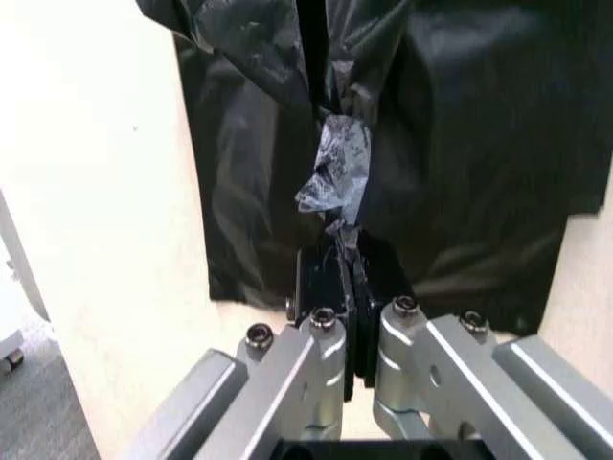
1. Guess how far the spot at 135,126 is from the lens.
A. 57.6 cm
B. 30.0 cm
B. 30.0 cm
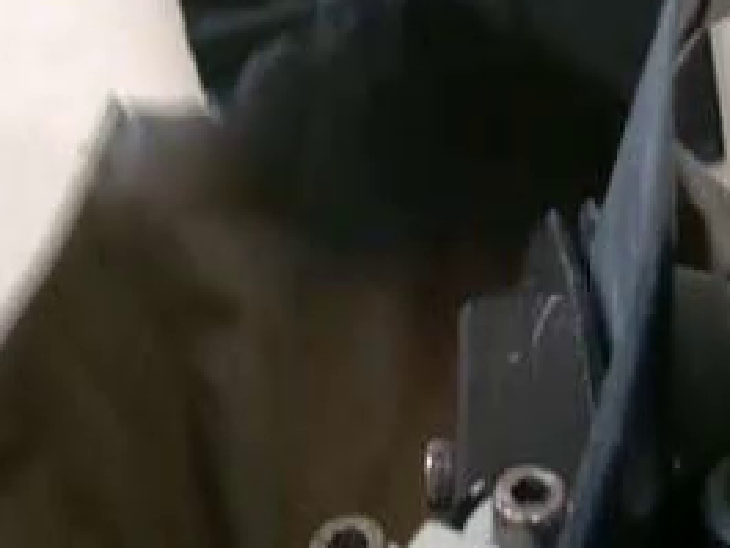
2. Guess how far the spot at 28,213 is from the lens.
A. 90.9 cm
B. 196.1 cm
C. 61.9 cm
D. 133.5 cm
C. 61.9 cm
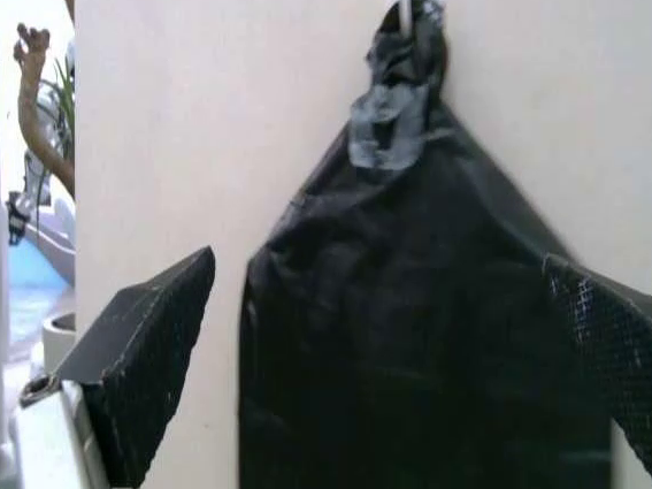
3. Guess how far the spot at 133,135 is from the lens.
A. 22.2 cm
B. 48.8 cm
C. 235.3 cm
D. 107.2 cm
B. 48.8 cm
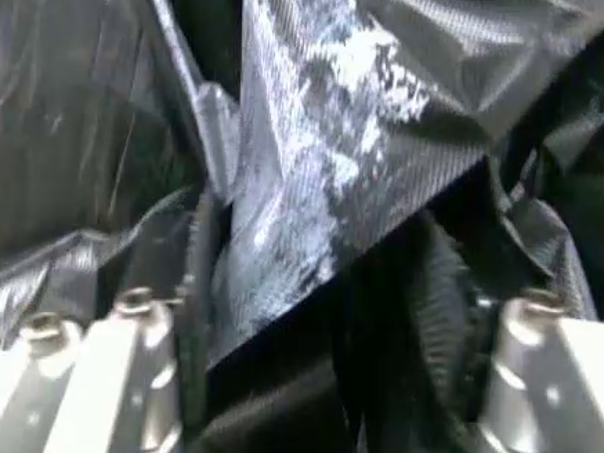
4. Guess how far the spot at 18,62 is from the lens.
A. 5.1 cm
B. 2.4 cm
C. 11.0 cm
C. 11.0 cm
